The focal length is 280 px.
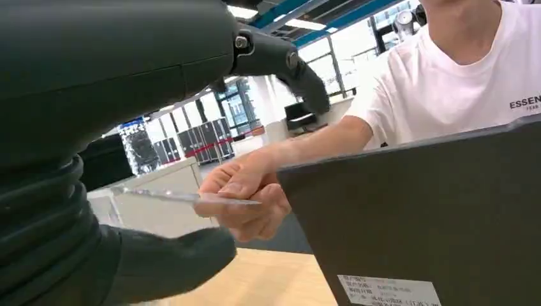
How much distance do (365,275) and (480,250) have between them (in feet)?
0.235

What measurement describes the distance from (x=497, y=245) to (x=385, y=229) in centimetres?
4.9

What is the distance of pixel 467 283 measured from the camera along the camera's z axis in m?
0.141

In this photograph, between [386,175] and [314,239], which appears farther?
[314,239]

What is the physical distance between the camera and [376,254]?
16.5cm

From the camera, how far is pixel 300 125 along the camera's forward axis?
2.768 m

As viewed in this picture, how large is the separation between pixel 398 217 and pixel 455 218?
25 millimetres

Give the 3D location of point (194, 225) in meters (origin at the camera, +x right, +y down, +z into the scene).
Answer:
(-0.187, 0.155, 0.619)

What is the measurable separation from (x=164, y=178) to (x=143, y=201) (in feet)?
0.203

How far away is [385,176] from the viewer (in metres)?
0.133

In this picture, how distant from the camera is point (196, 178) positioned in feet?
2.085

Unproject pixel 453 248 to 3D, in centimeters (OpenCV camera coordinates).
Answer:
(8.8, 4.5, 13.5)

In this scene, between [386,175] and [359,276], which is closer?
[386,175]

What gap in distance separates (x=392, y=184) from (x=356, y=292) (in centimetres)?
10.2

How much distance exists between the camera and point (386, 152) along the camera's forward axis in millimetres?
126

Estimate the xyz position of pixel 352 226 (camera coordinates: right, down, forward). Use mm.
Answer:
(45, 41, 163)

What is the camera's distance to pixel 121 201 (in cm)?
51.1

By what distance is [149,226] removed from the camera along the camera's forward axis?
54.6 centimetres

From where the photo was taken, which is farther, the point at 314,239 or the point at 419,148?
the point at 314,239

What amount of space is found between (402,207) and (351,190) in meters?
0.027

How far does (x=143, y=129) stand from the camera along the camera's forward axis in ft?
2.000
